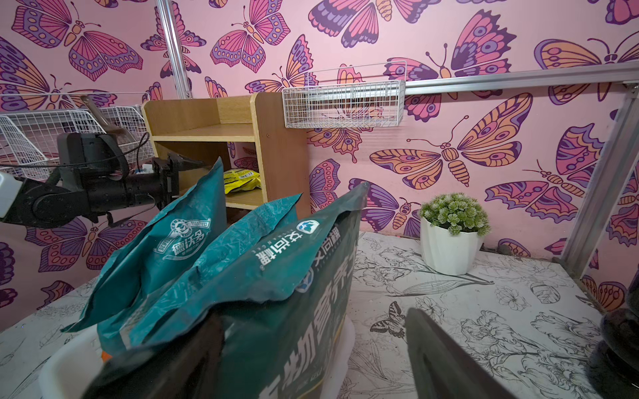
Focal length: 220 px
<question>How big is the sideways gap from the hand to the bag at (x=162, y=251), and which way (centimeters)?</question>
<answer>Probably 17.3 centimeters left.</answer>
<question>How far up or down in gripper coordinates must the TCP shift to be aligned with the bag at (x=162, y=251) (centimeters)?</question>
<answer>Move the gripper 7.9 centimeters down.</answer>
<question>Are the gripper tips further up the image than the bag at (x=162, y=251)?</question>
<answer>No.</answer>
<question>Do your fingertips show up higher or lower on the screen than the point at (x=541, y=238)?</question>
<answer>In the photo, the fingertips appear lower than the point at (x=541, y=238).</answer>
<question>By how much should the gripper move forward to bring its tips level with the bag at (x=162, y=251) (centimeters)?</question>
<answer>About 13.8 centimeters.</answer>
